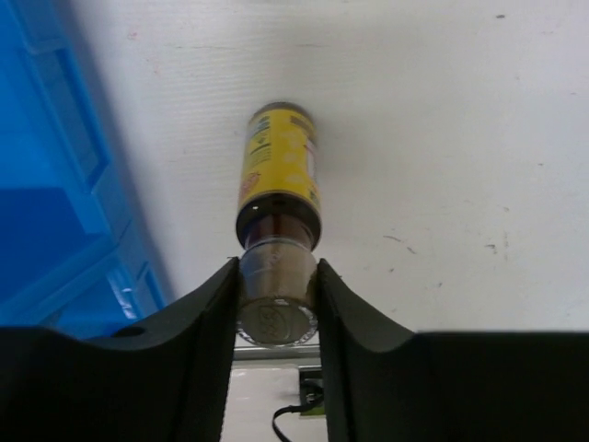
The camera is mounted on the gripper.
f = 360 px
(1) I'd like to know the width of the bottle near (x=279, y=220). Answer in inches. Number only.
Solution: 1.4
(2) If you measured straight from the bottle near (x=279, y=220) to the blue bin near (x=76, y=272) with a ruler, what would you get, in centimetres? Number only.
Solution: 13.3
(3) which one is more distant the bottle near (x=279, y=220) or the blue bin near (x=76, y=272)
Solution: blue bin
